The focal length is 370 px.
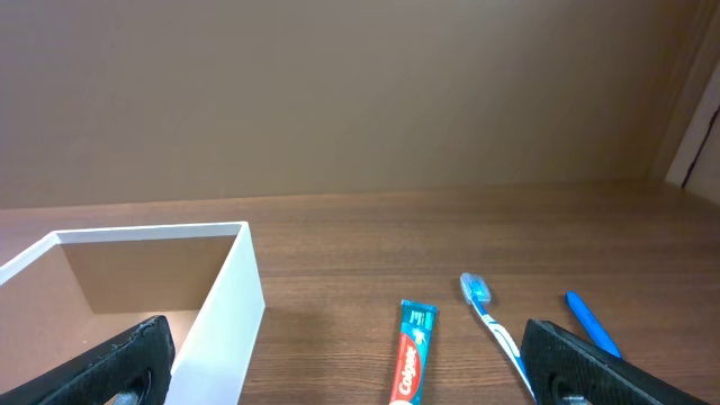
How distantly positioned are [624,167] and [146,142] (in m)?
0.804

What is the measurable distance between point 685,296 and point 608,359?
1.371ft

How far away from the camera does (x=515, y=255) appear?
441 mm

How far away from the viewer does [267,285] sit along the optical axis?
1.346ft

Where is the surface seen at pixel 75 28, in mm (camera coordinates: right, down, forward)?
(-392, -241, 504)

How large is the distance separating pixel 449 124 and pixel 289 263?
1.097 feet

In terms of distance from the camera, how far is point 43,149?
1.920 ft

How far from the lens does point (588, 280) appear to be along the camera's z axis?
0.394m

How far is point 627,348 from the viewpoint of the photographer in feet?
1.025

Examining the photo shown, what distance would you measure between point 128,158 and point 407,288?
50.2 centimetres

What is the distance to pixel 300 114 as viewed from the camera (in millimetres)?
570

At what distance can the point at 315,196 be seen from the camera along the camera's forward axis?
0.623 metres

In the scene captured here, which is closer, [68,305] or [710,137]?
[68,305]

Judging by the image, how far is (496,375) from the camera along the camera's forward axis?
0.294 metres

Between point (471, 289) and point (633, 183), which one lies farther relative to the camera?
point (633, 183)

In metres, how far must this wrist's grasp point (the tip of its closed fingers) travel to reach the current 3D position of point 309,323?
0.278

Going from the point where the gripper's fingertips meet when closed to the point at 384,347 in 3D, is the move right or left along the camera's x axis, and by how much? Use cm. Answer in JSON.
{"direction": "right", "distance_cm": 2.5}

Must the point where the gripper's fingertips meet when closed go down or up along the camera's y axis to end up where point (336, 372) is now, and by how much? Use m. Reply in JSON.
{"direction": "down", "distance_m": 0.108}

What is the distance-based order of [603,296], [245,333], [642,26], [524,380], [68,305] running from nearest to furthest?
1. [524,380]
2. [245,333]
3. [68,305]
4. [603,296]
5. [642,26]

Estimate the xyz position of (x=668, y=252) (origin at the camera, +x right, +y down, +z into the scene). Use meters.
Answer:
(0.377, 0.062, 0.436)

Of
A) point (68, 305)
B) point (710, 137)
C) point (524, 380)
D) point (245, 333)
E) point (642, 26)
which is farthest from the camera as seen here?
point (710, 137)

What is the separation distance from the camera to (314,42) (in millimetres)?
522

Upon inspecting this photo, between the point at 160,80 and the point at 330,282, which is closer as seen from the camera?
the point at 330,282

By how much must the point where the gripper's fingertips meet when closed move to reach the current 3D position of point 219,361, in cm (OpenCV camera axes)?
(-9.6, 7.8, 16.1)

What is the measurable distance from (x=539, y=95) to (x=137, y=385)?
0.625 meters

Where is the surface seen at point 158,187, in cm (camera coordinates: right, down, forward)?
(-34.0, -2.4, 62.2)

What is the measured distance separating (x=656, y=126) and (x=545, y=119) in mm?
190
